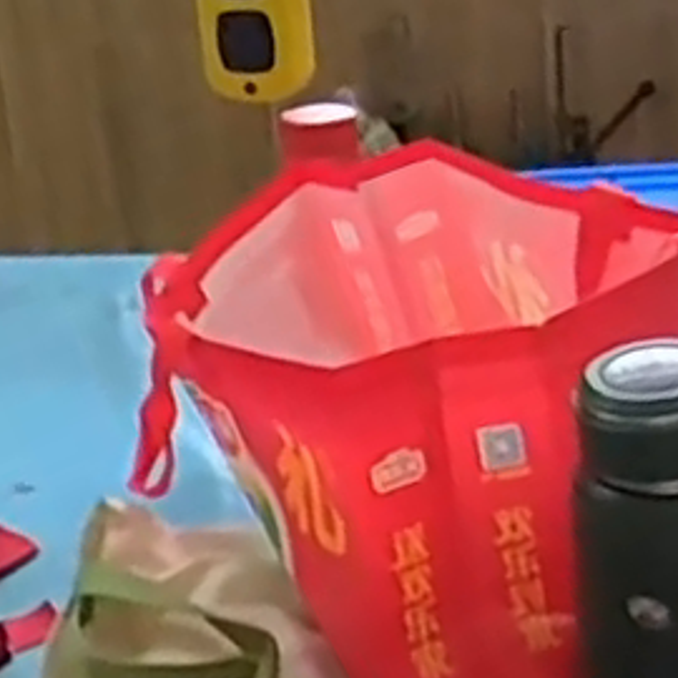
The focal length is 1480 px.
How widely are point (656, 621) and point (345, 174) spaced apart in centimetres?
40.0

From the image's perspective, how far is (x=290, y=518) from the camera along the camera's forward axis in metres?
0.78

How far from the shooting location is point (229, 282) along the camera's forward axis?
39.60 inches

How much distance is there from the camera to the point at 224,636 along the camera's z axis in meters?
0.77

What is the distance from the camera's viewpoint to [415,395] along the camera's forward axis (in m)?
0.69

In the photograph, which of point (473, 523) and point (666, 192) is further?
point (666, 192)

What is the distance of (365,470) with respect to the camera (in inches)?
27.36

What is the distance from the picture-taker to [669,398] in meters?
0.61

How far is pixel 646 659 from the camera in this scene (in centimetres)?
64.7

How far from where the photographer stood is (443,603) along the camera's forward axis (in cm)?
71.3

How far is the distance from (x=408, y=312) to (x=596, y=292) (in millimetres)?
190

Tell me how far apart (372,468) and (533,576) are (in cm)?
9.9

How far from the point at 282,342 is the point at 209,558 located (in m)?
0.23

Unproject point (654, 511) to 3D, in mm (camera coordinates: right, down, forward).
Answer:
(132, 72, 620)

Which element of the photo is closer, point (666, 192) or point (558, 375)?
point (558, 375)

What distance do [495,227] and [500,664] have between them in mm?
296

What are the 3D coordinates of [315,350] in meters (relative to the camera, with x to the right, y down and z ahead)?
(-0.016, 0.007, 1.030)

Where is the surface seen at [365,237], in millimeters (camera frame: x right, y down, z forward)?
(17, -67, 966)

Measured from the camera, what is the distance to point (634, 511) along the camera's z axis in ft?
2.04

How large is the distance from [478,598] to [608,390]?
147mm
